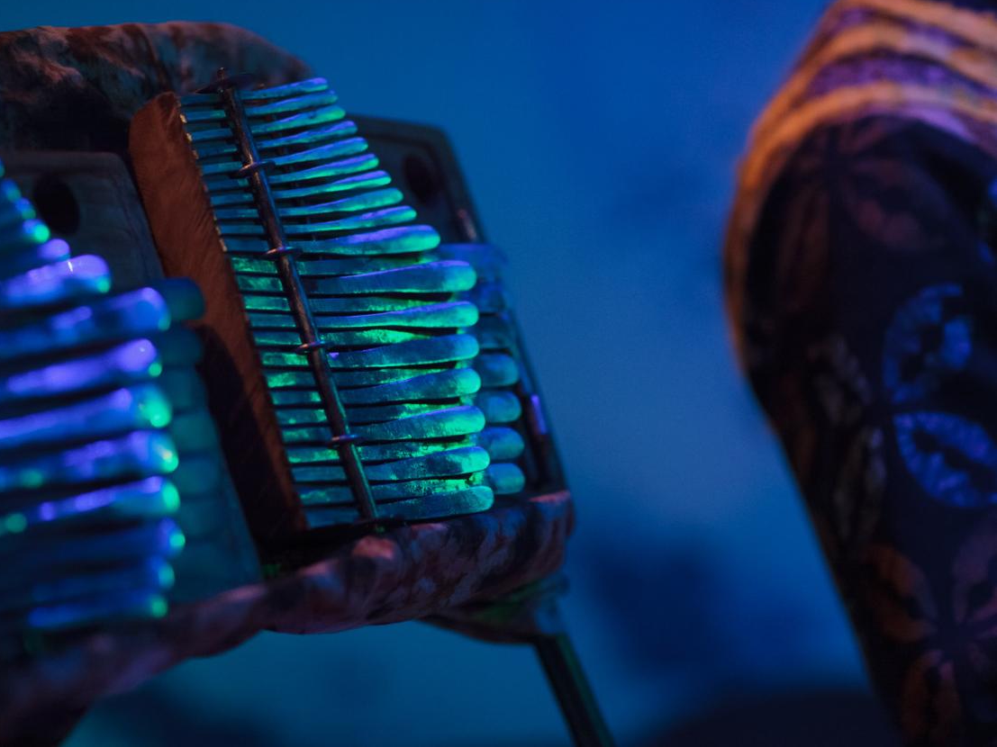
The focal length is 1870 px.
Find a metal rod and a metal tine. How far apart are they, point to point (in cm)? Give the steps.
Metal rod: at (295, 296), depth ≈ 50.8 cm
Metal tine: at (60, 331), depth ≈ 44.2 cm
Gap across the image ≈ 5.2 cm
Depth gap = 50.8 - 44.2 = 6.6 cm
Distance = √(gap across the image² + depth gap²) = √(5.2² + 6.6²) = 8.4 cm
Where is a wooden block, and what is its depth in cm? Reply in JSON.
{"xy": [220, 317], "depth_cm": 50.2}
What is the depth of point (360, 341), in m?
0.52
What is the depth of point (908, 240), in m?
0.63
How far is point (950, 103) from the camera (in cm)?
66.9
